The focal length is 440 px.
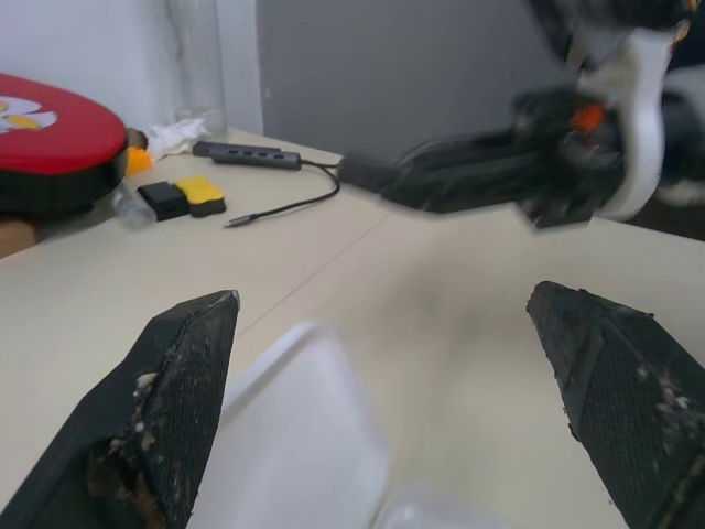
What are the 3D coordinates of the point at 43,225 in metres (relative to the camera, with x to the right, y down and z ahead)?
(-0.310, -0.039, 0.430)

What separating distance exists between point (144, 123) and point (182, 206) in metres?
0.294

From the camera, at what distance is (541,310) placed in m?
0.096

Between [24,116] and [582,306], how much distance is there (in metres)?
0.529

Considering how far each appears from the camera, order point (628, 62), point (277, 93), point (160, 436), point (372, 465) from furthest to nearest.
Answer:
point (277, 93) → point (372, 465) → point (628, 62) → point (160, 436)

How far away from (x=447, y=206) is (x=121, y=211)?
1.378 feet

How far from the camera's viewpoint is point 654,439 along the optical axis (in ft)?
0.208

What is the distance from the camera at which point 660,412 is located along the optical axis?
0.062m

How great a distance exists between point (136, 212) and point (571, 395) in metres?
0.486

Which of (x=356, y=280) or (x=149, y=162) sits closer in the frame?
(x=356, y=280)

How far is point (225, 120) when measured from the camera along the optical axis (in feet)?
2.327

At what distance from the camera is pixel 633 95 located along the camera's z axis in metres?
0.165

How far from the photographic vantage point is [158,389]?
0.062 metres

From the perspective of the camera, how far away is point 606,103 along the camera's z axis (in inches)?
6.88

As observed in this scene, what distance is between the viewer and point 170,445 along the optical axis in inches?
2.50

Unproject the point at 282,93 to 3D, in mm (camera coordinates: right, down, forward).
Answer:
(-142, -335, 852)

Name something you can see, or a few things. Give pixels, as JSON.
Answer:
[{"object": "lid", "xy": [310, 442]}]

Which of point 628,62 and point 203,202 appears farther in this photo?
point 203,202
